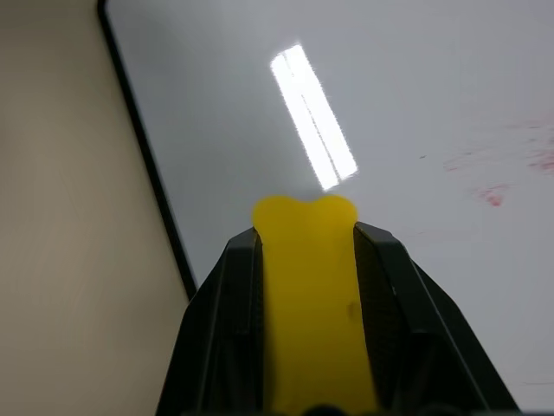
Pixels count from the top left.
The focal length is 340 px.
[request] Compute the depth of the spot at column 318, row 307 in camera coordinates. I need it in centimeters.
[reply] roughly 8.2 centimeters
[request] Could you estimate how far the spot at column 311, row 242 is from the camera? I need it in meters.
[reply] roughly 0.093 meters
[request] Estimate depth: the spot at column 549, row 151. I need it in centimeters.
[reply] roughly 12.7 centimeters
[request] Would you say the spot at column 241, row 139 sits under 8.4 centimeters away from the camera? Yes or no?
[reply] no
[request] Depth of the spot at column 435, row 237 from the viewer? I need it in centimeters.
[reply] roughly 13.2 centimeters
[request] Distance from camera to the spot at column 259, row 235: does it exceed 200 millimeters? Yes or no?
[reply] no
